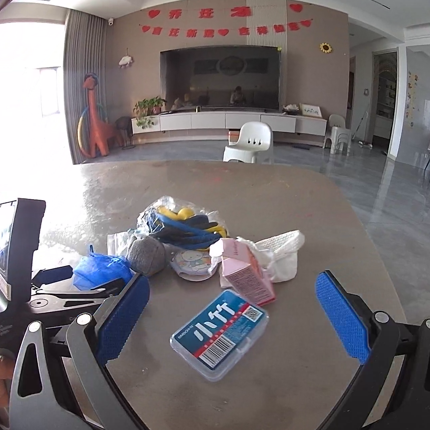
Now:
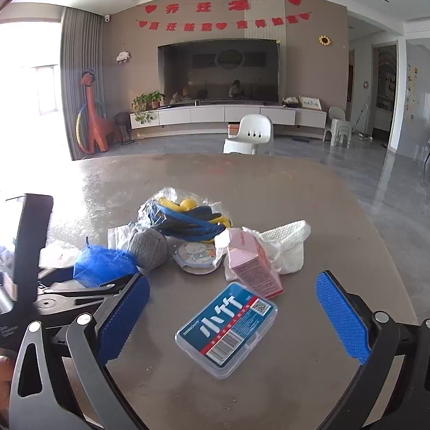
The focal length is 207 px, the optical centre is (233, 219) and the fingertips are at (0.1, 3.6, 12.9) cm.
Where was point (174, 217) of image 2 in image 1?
[172, 226]
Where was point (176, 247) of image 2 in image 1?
[173, 255]
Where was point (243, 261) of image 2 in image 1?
[235, 270]
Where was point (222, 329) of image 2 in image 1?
[215, 334]
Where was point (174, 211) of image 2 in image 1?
[172, 220]
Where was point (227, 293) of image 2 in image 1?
[221, 299]
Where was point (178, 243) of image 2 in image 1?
[175, 250]
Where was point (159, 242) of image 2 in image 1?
[157, 249]
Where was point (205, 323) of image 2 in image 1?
[199, 328]
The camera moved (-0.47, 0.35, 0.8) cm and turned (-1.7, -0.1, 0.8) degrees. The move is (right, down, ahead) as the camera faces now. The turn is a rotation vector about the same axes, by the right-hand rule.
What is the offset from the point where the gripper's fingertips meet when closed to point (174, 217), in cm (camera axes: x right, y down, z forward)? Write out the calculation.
In image 1: (172, 226)
Lens distortion: small
With the camera's turn undone = (172, 226) rotated by (1.7, 0.1, -0.8) degrees = (172, 221)
Parallax in y = 221 − 217 = 4 px, too small to triangulate
Depth ≈ 24.1 cm
Right of the camera = (x − centre x) × depth / focal length = (174 − 233) × 24.1 / 207 = -6.9 cm
Down from the camera = (y − centre y) × depth / focal length = (217 − 219) × 24.1 / 207 = -0.2 cm
From the fingertips = (right, down, depth) − fingertips = (-6.9, -0.2, 24.1) − (0.1, 3.6, 12.9) = (-7.0, -3.8, 11.2) cm
Between the fingers? no
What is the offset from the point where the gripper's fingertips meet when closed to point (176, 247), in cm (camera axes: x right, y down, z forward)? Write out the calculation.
In image 1: (173, 255)
Lens distortion: small
With the camera's turn undone = (173, 255) rotated by (1.7, 0.1, -0.8) degrees = (174, 250)
Parallax in y = 250 − 247 = 3 px, too small to triangulate
Depth ≈ 23.8 cm
Right of the camera ≈ -6.8 cm
Down from the camera ≈ 3.4 cm
From the fingertips = (right, down, depth) − fingertips = (-6.8, 3.4, 23.8) − (0.1, 3.6, 12.9) = (-6.9, -0.2, 10.9) cm
Between the fingers? no
